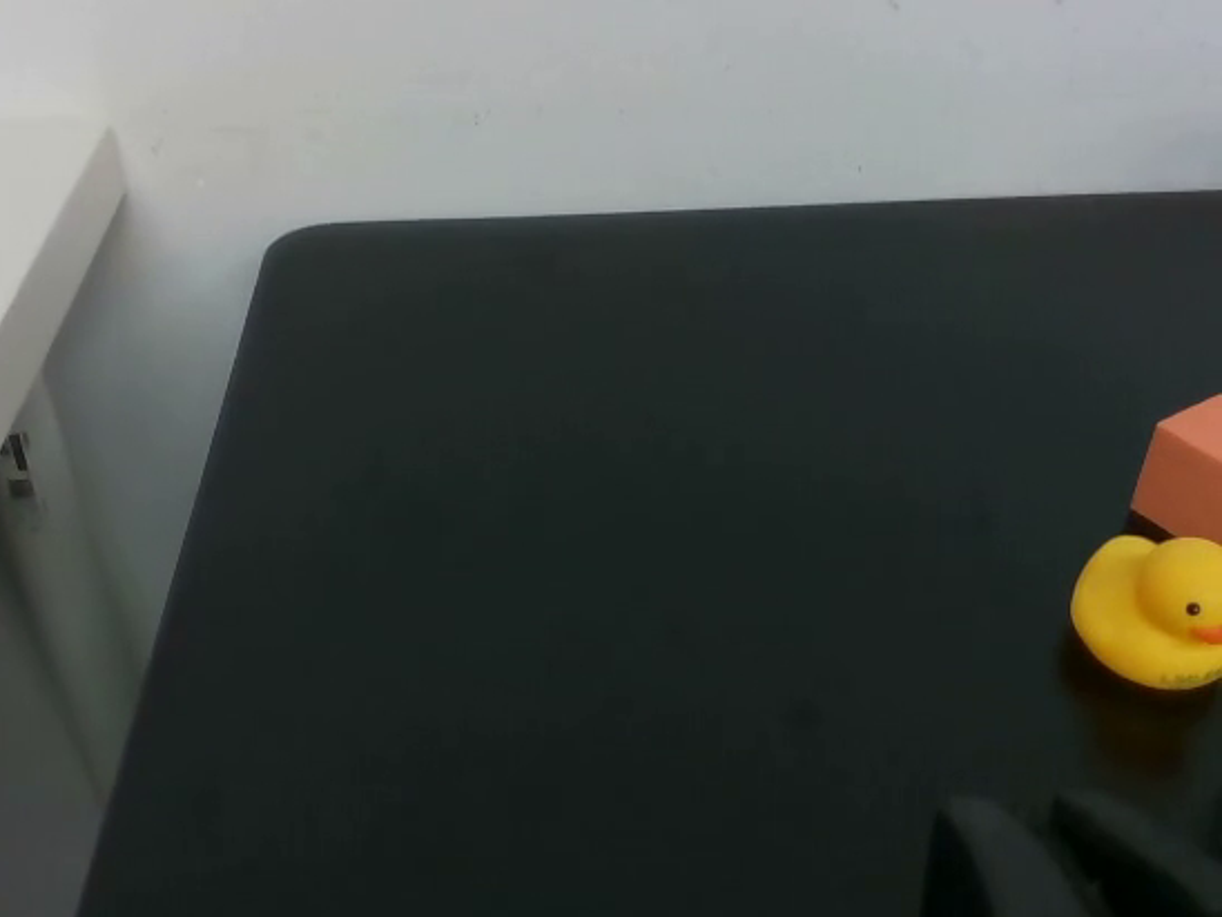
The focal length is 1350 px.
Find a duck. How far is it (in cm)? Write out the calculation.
Location: (1149, 607)
Opposite edges: (1146, 538), (1146, 686)
Span in the image = 686 - 538 = 148 px
Real span ≈ 5.0 cm
Distance = focal length × real span / span in the image = 1350 × 5.0 / 148 = 45.6 cm
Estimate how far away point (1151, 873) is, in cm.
9.9
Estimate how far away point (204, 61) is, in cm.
67.2
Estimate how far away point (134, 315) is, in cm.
76.6
